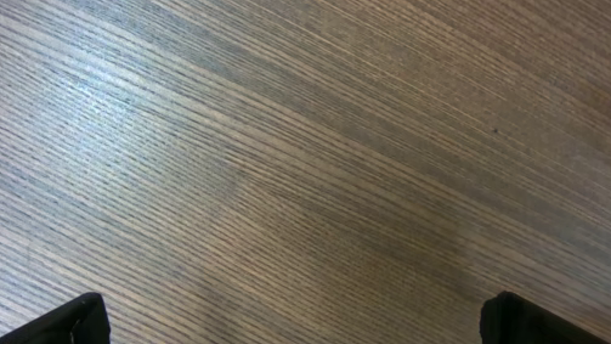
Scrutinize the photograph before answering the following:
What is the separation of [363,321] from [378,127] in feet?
0.28

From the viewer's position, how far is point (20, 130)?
0.504 feet

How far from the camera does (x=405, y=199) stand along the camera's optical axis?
0.18 metres

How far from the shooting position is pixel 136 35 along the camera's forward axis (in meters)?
0.16

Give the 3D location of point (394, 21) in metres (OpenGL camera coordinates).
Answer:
(0.040, 0.069, -0.180)

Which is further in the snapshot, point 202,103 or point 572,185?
point 572,185

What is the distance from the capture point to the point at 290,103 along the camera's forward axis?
0.560 ft

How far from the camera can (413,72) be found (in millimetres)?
180

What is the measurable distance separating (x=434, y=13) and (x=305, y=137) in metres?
0.09

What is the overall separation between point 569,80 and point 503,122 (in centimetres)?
4.2

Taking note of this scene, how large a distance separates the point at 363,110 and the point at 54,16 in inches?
5.25

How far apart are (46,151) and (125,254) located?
51mm

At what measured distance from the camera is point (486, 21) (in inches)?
7.36

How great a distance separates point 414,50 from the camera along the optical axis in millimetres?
181

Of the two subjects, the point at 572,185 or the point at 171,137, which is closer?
the point at 171,137

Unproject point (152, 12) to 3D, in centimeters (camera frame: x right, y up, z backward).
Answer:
(-6.4, 6.6, -16.4)

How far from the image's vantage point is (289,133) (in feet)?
0.56

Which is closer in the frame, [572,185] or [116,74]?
[116,74]

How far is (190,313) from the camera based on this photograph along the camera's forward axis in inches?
6.31

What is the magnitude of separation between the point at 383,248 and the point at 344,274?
0.81 inches

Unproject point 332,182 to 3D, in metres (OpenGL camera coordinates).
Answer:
(0.012, -0.005, -0.172)
